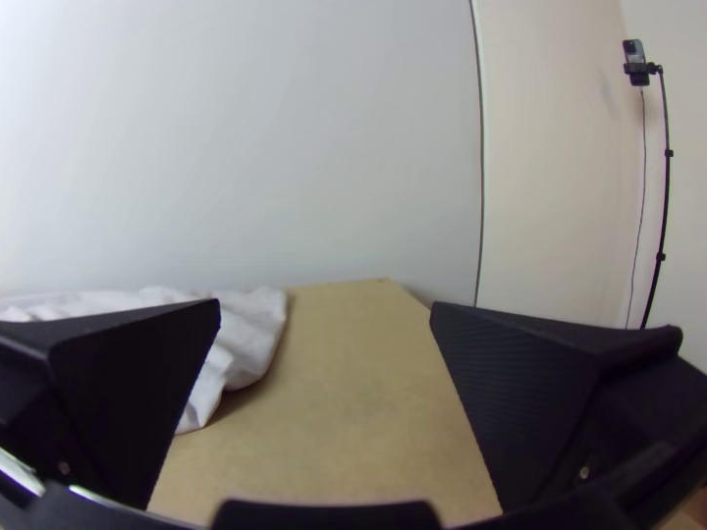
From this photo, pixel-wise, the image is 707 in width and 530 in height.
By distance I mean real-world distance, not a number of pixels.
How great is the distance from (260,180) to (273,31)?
0.27 m

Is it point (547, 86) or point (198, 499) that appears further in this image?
point (547, 86)

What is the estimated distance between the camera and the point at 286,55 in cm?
49.4

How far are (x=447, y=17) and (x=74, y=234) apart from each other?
873 millimetres

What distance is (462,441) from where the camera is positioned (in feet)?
0.78

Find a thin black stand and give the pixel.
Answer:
(667,187)

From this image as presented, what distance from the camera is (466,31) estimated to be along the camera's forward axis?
1.935ft

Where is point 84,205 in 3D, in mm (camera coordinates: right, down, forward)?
(-466, -89, 445)

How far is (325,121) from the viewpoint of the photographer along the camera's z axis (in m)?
0.55

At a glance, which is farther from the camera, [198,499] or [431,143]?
[431,143]

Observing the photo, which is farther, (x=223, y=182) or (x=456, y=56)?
(x=456, y=56)

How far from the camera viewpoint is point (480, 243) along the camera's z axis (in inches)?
29.19

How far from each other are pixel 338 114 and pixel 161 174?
0.33m

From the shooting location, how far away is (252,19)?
0.45 meters

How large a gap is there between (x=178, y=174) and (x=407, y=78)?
46.5 centimetres

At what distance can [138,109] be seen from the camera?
0.44m

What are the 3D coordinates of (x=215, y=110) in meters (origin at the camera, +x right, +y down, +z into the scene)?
(-0.228, -0.254, 0.484)

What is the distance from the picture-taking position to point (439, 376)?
327mm
